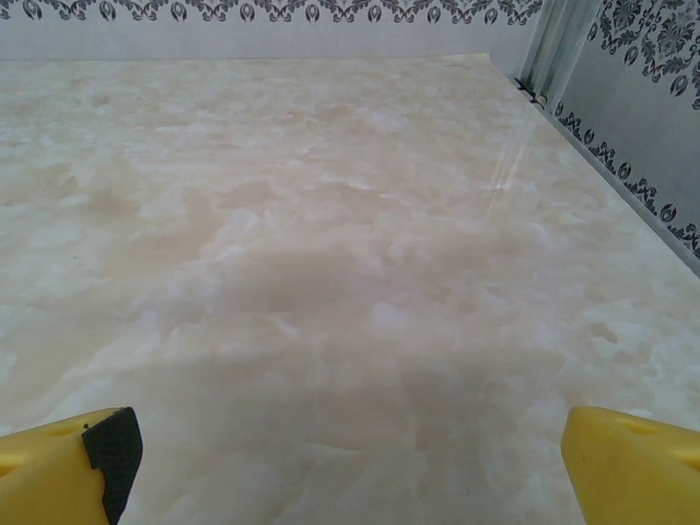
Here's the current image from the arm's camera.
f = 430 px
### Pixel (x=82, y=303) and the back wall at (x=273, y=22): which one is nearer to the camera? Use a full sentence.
Of pixel (x=82, y=303) and the back wall at (x=273, y=22), the one in front from the camera's view is pixel (x=82, y=303).

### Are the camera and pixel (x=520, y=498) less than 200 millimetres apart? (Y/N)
Y

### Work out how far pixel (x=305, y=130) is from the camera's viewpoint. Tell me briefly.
Along the camera's viewing axis, pixel (x=305, y=130) is 331 millimetres out.

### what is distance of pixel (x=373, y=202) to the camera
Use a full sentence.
The estimated depth of pixel (x=373, y=202) from the camera is 274 millimetres.

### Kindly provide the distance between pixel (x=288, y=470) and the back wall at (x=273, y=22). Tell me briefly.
Pixel (x=288, y=470) and the back wall at (x=273, y=22) are 391 millimetres apart.

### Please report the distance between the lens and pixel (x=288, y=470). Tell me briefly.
The camera sees pixel (x=288, y=470) at a depth of 160 millimetres.

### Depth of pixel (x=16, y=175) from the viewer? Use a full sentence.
From the viewpoint of this photo, pixel (x=16, y=175) is 272 millimetres away.

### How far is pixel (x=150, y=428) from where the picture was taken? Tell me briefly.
The camera sees pixel (x=150, y=428) at a depth of 168 millimetres.

